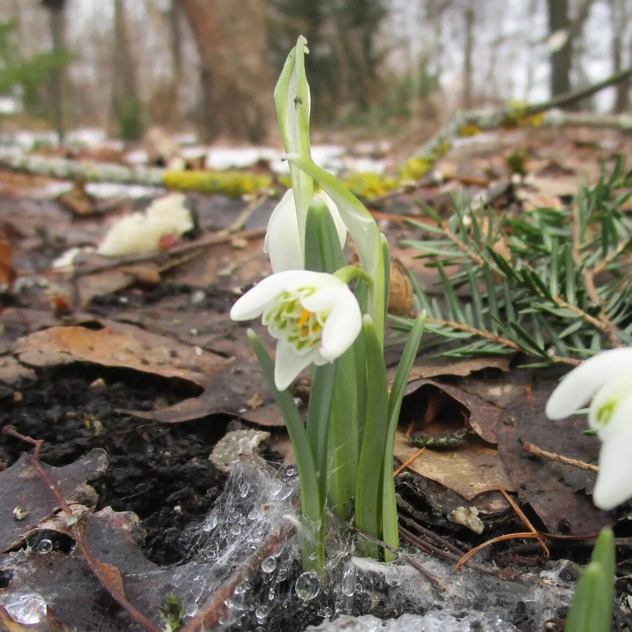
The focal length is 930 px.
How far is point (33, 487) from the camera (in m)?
0.174
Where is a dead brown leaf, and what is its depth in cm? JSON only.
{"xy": [117, 352], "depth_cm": 22.7}
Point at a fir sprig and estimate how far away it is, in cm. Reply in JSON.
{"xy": [580, 270], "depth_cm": 22.5}
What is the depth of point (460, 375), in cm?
20.5
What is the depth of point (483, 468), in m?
0.186
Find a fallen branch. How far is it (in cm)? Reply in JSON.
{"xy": [96, 168], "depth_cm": 41.3}
